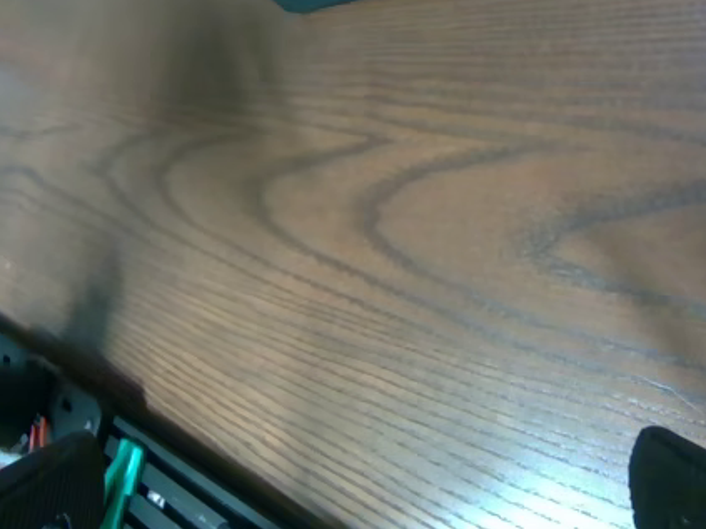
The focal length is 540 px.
Does the camera see the surface at <109, 327> from a shorter distance than the surface at <543, 301>? -> No.
Find the difference in distance from the camera, the surface at <85, 12> versus the surface at <226, 231>. Give it in mm. -> 209 mm.
Give an estimate of the distance between the surface at <543, 301> and the surface at <97, 419>. Give it in mm. -> 295 mm.
How far is the surface at <464, 97> from me, looking through this camera? Give it in mm. -> 278 mm.
Let me know whether the surface at <296, 274> is farther from the camera than 400 mm. -> No.
Please estimate how far the surface at <85, 12> lies from the surface at <109, 327>. Give it in mm. -> 362 mm.
